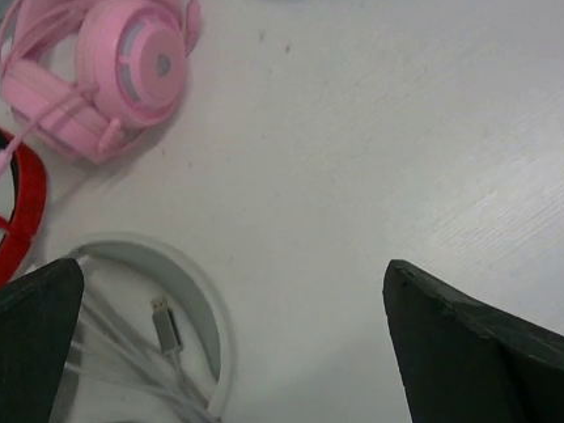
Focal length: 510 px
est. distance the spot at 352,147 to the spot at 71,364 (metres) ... 0.292
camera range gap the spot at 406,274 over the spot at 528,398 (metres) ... 0.056
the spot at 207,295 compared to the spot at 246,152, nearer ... spot at 207,295
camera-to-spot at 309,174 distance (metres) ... 0.413
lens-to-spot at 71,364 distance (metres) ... 0.414
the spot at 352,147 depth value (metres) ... 0.409
